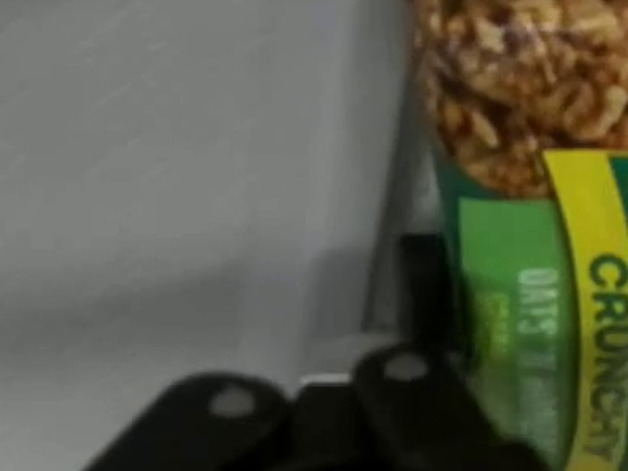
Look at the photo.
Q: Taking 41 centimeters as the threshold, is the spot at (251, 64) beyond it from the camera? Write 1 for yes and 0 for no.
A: 0
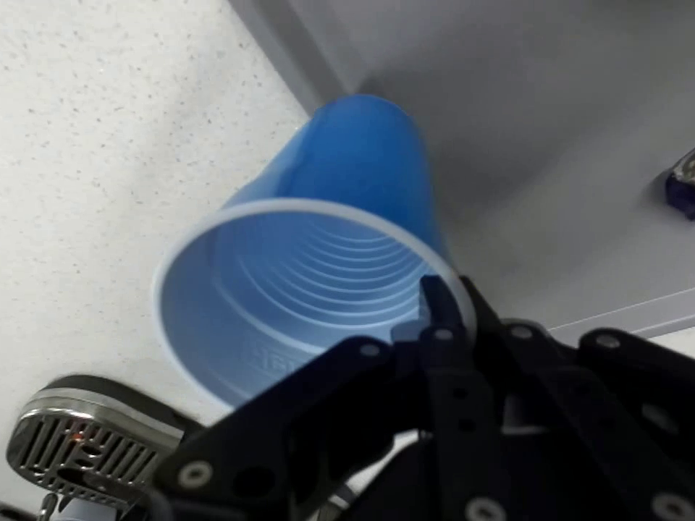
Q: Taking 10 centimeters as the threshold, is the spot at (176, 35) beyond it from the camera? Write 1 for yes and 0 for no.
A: 1
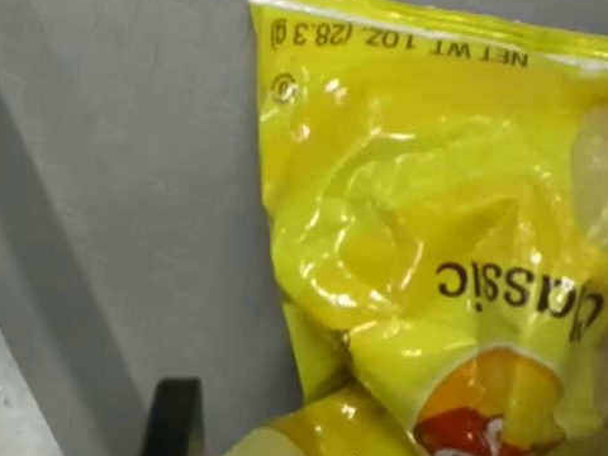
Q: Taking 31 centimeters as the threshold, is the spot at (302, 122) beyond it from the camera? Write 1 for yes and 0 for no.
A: 0
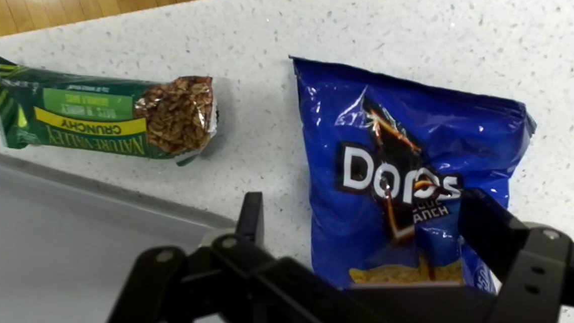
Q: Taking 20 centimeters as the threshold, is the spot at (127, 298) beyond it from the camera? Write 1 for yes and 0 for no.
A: 0
